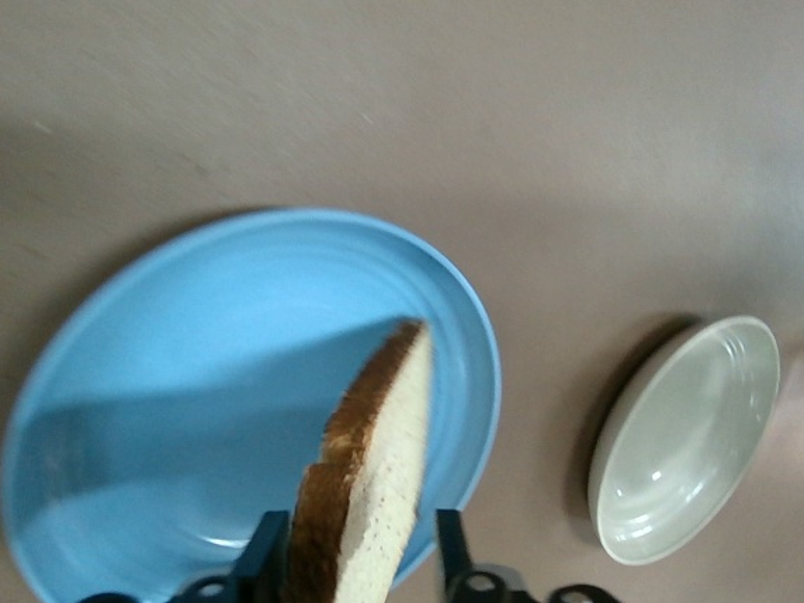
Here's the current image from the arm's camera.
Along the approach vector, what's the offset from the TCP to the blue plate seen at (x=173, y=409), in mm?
44 mm ahead.
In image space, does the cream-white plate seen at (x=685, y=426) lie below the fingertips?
No.
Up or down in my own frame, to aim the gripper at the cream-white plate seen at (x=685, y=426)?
It's down in the gripper's frame.
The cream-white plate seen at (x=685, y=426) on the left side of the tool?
no
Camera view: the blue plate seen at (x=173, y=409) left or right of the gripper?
Hmm, left.
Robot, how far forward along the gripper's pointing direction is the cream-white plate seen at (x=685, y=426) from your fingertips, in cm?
25.2 cm more.
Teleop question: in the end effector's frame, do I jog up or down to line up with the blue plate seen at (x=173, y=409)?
It's up in the gripper's frame.
